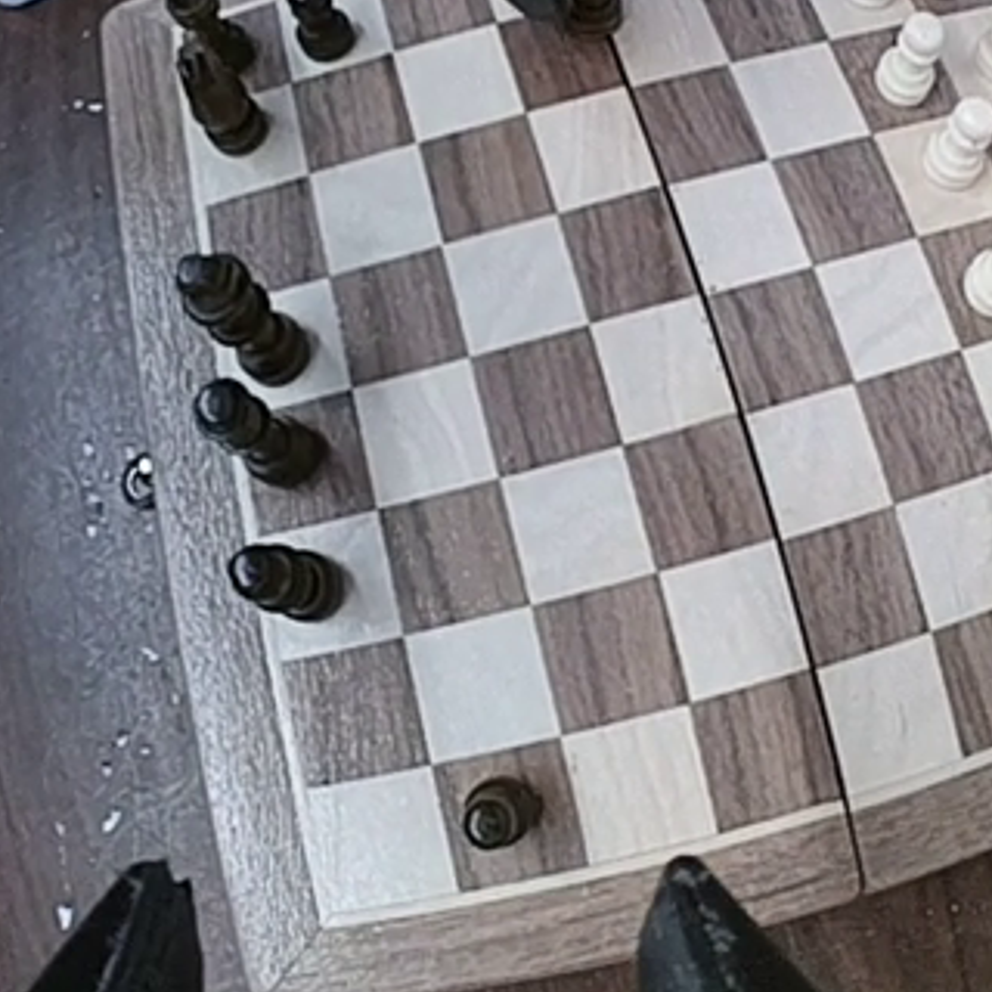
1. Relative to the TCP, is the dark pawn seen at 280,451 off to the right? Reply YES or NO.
NO
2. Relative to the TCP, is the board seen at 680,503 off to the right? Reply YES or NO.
YES
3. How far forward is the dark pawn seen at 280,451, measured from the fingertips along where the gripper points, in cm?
Around 14.3 cm to go.
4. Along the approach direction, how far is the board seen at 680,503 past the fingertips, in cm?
About 13.6 cm, forward only.
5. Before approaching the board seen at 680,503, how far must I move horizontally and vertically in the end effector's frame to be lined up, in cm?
Aligning the claw with the board seen at 680,503 in the tool frame takes 6.2 cm right and 3.8 cm down.
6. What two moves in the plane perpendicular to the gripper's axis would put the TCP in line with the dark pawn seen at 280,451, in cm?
It's 2.8 cm left and 2.8 cm down in the gripper's frame.
